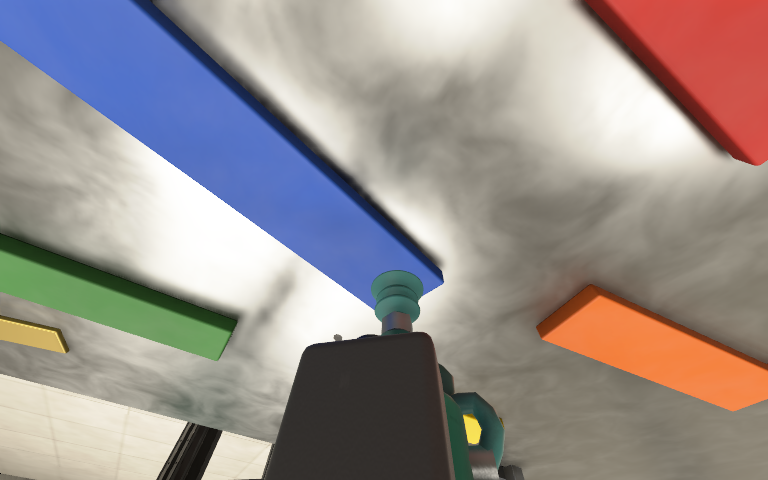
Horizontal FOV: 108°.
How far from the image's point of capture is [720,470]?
1.385 ft

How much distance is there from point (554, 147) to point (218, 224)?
0.722ft

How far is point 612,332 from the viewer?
8.94 inches

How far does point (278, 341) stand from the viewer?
0.896 feet

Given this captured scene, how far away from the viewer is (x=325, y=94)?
147 mm

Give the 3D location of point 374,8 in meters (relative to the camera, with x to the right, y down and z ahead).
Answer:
(-0.004, -0.104, 0.126)

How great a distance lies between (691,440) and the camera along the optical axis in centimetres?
36.7

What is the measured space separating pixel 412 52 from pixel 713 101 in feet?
0.466

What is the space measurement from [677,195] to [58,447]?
4.940 m

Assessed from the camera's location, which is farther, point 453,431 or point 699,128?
point 699,128

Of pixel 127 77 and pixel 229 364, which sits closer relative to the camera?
pixel 127 77

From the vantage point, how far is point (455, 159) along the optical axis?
16.4cm

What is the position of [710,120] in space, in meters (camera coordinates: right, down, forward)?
(0.161, -0.059, 0.138)

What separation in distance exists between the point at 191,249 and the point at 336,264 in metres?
0.113

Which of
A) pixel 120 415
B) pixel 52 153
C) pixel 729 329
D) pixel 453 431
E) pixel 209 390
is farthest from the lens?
pixel 120 415

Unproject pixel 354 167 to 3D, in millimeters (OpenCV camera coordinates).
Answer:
(-18, -44, 169)

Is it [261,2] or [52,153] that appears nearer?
[261,2]

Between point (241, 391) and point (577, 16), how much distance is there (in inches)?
17.03

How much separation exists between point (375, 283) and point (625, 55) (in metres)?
0.160

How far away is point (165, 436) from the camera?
102.84 inches

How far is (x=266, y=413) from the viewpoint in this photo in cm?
36.4

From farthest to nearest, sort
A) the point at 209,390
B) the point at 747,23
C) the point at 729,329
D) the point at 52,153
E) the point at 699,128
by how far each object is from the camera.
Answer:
1. the point at 209,390
2. the point at 729,329
3. the point at 52,153
4. the point at 699,128
5. the point at 747,23

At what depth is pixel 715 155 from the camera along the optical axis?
15.8 centimetres
